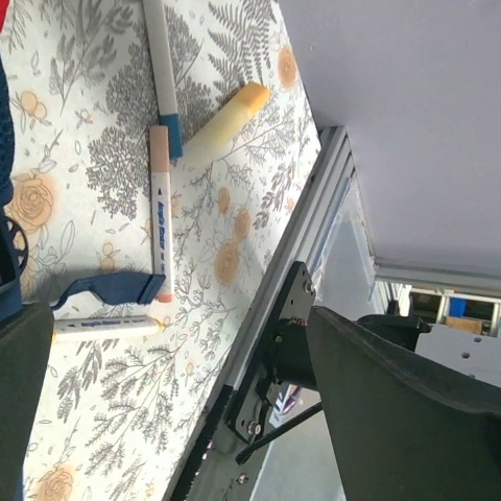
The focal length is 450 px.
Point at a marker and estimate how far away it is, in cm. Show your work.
Position in the image: (159, 162)
Edge pixels: (157, 125), (165, 301)
Span in pixels = √((165 − 157)² + (301 − 125)²) = 176 px
Real span ≈ 12.5 cm
Depth = focal length × real span / span in pixels = 450 × 12.5 / 176 = 32.0 cm
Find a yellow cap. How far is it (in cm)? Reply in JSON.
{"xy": [252, 96], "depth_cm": 40.0}
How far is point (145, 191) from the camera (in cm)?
31.0
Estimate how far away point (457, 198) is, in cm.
61.7
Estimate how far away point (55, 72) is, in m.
0.241
